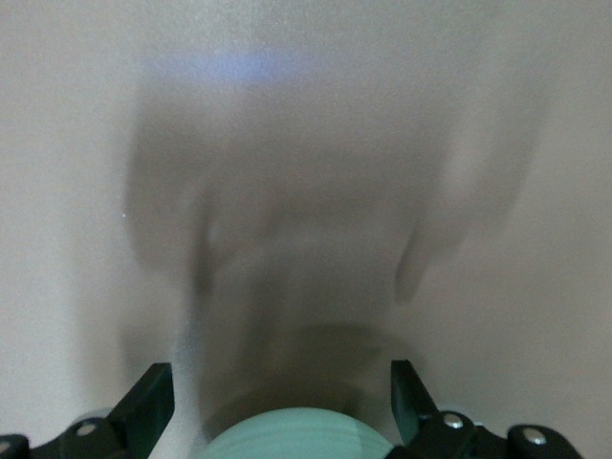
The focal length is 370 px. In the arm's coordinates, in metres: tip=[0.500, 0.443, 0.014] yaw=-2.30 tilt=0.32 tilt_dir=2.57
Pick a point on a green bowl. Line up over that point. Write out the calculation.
Green bowl: at (292, 432)
Going straight down, the gripper lands at: (283, 346)
Gap right in the picture ≈ 0.002 m
Gap up in the picture ≈ -0.016 m
Picture right, in the arm's axes = (cos(yaw), sin(yaw)) = (cos(-2.30), sin(-2.30)) = (-0.666, -0.746)
Picture up, in the arm's axes = (-sin(yaw), cos(yaw)) = (0.746, -0.666)
Move = gap right * picture right + gap up * picture up = 0.002 * (-0.666, -0.746) + (-0.016) * (0.746, -0.666) = (-0.013, 0.009) m
Goal = tip + move = (0.500, 0.443) + (-0.013, 0.009) = (0.487, 0.452) m
Length of the move = sqrt((-0.013)^2 + 0.009^2) = 0.016 m
Lined up before moving (within 0.02 m)? 0.016 < 0.02, so yes
